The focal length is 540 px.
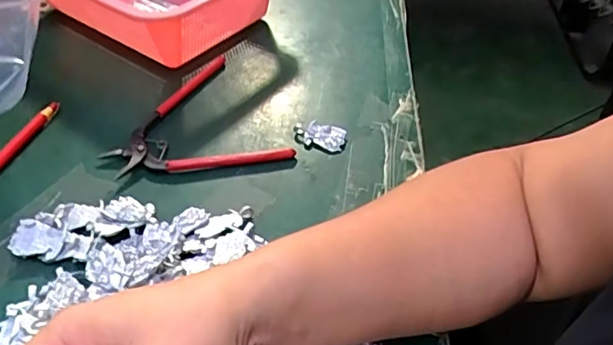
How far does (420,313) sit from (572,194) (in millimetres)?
100

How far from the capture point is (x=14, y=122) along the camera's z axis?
46.4cm

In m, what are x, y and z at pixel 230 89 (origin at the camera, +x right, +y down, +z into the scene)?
(-0.070, -0.077, 0.498)

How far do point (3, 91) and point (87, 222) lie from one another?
0.115m

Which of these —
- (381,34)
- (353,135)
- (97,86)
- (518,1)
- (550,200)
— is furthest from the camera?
(518,1)

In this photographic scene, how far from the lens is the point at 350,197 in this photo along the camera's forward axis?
40.4 cm

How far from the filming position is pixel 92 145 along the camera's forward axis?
0.442 metres

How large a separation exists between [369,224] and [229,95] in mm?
250

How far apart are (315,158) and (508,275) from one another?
0.184 m

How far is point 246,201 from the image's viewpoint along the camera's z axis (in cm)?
40.3

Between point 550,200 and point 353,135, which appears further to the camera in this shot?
point 353,135

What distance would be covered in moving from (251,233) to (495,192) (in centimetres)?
16.0

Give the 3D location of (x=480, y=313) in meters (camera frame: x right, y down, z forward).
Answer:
(0.097, 0.079, 0.301)

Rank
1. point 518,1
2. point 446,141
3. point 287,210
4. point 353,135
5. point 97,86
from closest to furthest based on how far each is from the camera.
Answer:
point 287,210 → point 353,135 → point 97,86 → point 446,141 → point 518,1

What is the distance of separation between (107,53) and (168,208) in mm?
225

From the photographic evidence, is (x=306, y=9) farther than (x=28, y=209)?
Yes

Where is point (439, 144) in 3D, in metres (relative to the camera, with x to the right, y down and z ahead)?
(0.440, -0.091, 1.782)

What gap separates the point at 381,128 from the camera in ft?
1.514

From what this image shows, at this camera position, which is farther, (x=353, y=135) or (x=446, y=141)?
(x=446, y=141)

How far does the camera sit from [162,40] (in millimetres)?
481

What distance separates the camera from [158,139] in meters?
0.445

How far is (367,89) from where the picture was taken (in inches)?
19.76

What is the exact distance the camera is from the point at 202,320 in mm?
211
